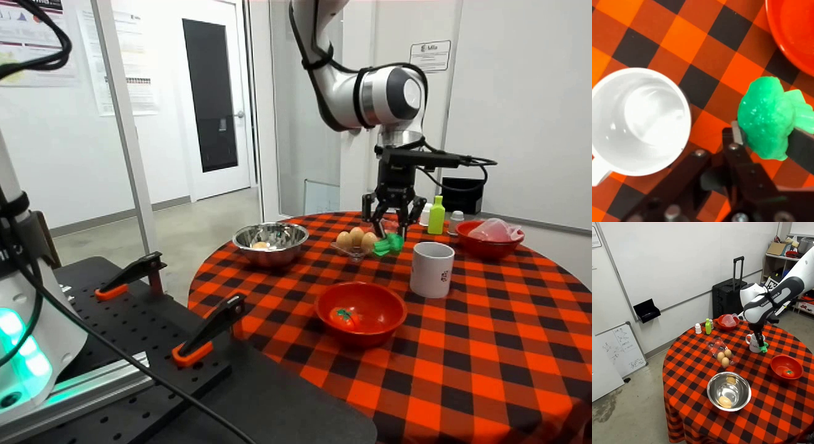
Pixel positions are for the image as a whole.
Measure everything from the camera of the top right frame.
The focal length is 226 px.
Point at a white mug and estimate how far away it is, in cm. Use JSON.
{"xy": [636, 123], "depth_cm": 27.2}
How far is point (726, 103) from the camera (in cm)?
28.7
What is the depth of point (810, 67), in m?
0.246
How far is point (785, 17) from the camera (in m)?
0.284
